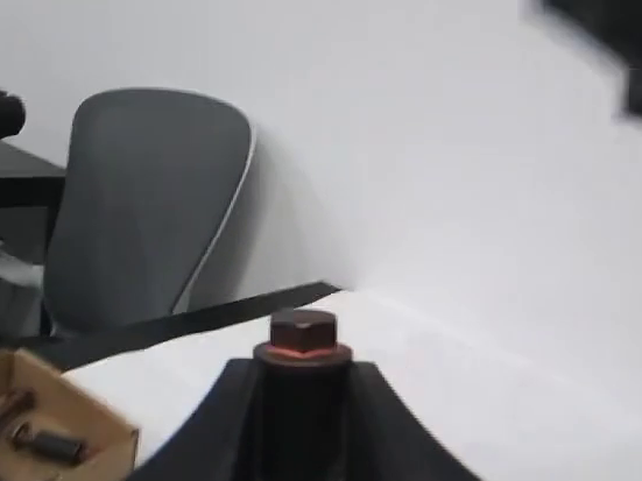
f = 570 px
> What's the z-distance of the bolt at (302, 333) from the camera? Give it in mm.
111 millimetres or so.
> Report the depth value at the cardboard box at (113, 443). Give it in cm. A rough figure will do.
It's 42 centimetres away.
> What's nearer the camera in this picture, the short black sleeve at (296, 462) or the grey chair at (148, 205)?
The short black sleeve, it seems.
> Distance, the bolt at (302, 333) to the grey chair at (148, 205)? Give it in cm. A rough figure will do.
Roughly 93 centimetres.
